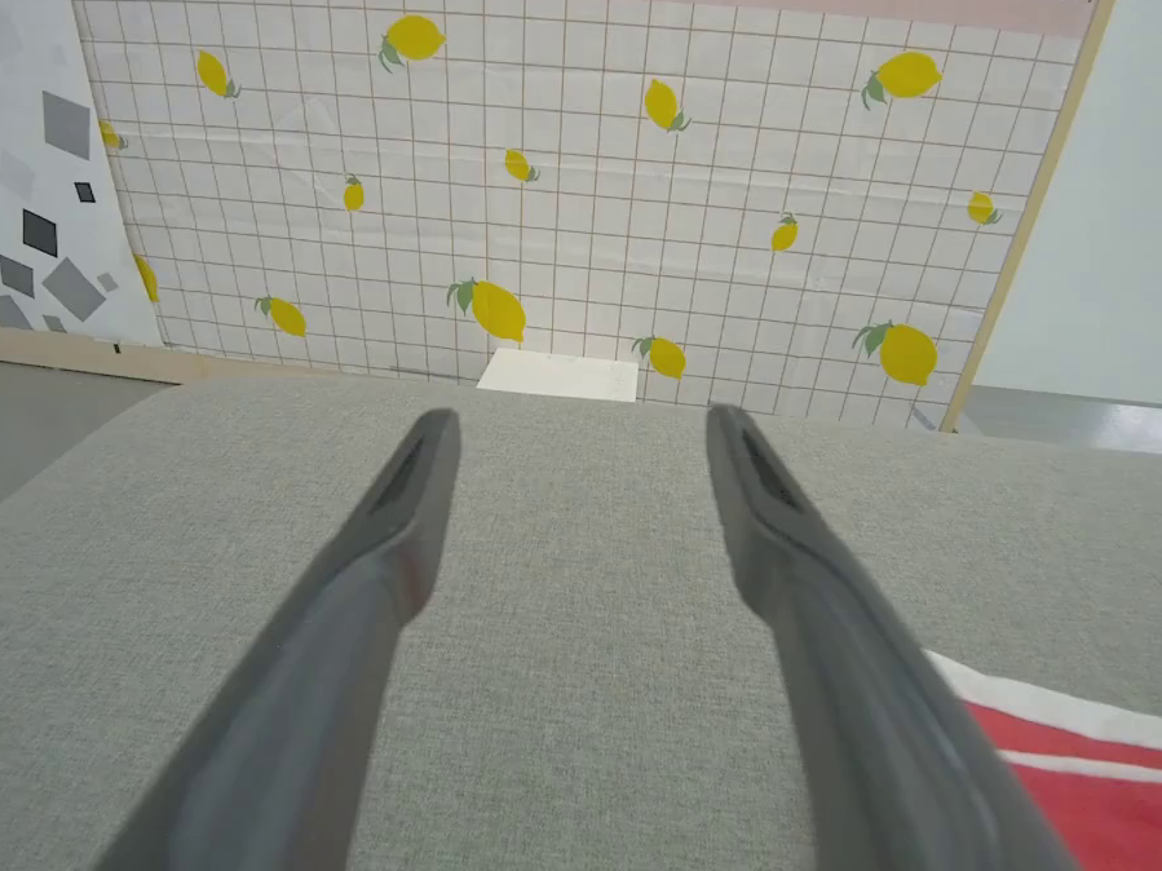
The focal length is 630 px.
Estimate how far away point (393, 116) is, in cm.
80.7
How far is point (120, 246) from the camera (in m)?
0.95
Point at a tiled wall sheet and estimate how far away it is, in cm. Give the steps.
Location: (692, 188)
Opposite edges: (112, 161), (1014, 228)
Size in the image = sqrt((1014 - 112)^2 + (228 - 161)^2) = 904 px
Physical size: about 121.8 cm
Distance = focal length * physical size / size in the image = 630 * 121.8 / 904 = 84.9 cm
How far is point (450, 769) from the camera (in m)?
0.20
